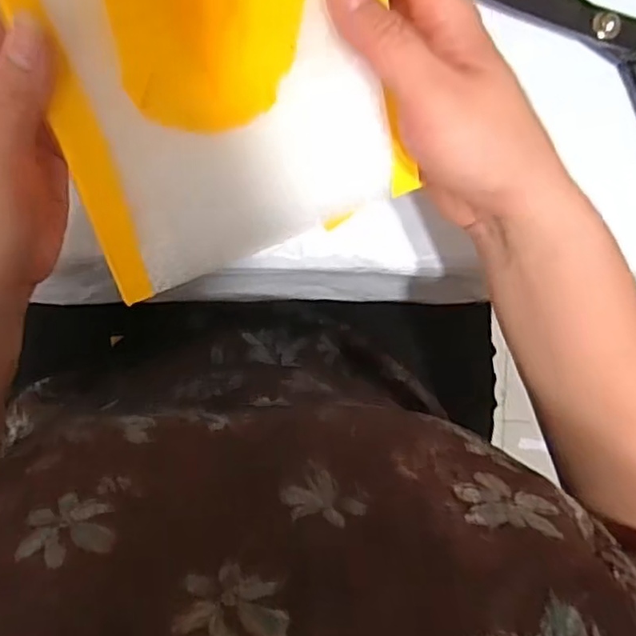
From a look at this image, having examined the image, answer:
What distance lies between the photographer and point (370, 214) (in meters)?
0.38

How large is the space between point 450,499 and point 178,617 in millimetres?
109

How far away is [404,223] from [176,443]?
0.660ft

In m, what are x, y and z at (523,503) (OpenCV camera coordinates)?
(0.071, 0.066, 0.250)

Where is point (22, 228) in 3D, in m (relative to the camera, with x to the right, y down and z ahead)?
(-0.120, -0.036, 0.235)

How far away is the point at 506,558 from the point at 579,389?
4.80 inches

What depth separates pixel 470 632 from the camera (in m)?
0.20

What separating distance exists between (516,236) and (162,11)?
0.568 feet

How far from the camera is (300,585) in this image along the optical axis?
206mm

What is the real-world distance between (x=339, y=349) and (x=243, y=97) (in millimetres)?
272

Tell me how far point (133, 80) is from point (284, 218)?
0.09 metres

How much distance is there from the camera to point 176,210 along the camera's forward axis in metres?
0.25

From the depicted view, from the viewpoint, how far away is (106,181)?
23.0cm

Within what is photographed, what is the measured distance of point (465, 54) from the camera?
24.9cm

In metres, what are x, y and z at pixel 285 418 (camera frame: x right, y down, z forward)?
(-0.017, 0.044, 0.287)

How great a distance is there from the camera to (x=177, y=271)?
259 millimetres

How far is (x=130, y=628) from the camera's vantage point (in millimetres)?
189

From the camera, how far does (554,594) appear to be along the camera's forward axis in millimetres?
219
